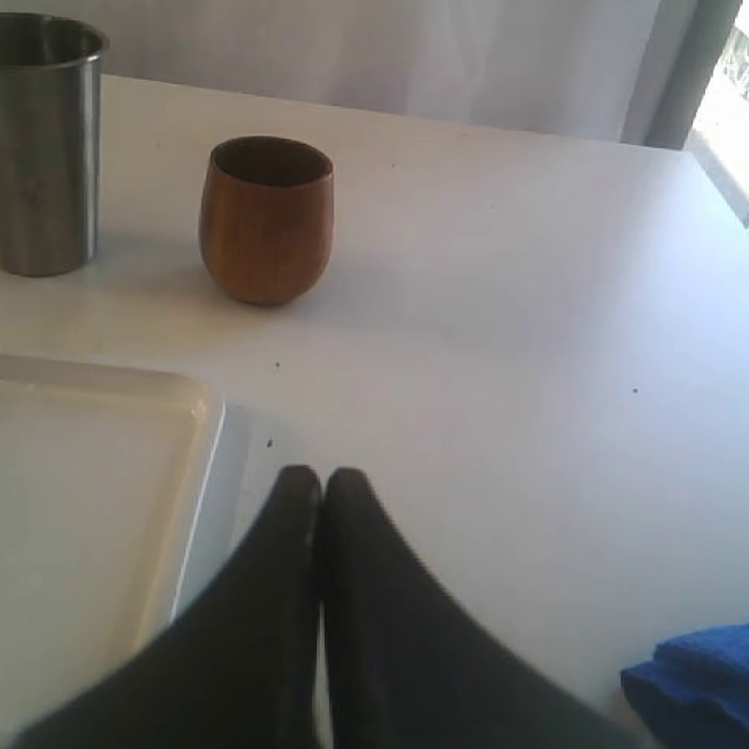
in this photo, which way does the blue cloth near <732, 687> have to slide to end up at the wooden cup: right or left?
left
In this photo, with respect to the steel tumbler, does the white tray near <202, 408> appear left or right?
right
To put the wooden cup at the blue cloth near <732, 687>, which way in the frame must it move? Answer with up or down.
down
